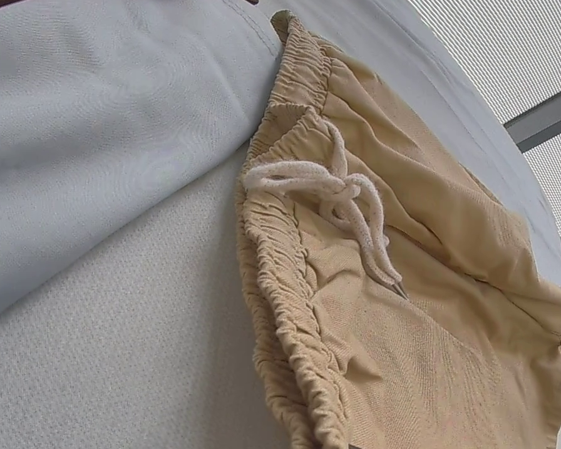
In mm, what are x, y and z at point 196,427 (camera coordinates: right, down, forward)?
(-31, 68, 98)

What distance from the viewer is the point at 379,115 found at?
179 millimetres

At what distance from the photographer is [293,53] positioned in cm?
17.9

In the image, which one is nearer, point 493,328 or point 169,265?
point 169,265

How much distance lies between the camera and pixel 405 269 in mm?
201

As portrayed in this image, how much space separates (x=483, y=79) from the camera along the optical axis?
113.8 cm

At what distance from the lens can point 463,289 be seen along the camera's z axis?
0.222m

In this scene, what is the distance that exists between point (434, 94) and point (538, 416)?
46.3 cm

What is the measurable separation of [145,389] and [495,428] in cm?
27.0

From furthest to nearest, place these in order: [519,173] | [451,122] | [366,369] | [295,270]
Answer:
[519,173] → [451,122] → [366,369] → [295,270]

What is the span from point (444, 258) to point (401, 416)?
0.115 metres

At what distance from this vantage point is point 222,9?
16.1 cm

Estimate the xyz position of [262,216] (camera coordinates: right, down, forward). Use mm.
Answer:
(-7, -3, 128)

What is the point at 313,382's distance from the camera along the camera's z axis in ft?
0.259

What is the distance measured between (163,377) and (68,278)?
0.047m

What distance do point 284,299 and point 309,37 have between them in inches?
6.74

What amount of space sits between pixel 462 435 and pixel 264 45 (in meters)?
0.283

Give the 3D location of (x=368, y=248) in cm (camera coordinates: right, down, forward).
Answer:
(4.6, 1.2, 16.6)

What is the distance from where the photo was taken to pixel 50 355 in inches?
3.34

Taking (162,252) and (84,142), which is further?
(162,252)

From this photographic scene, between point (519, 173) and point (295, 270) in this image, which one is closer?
point (295, 270)

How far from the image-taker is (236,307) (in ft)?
0.429

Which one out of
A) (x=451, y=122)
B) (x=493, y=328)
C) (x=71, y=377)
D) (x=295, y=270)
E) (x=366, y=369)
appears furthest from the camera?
(x=451, y=122)
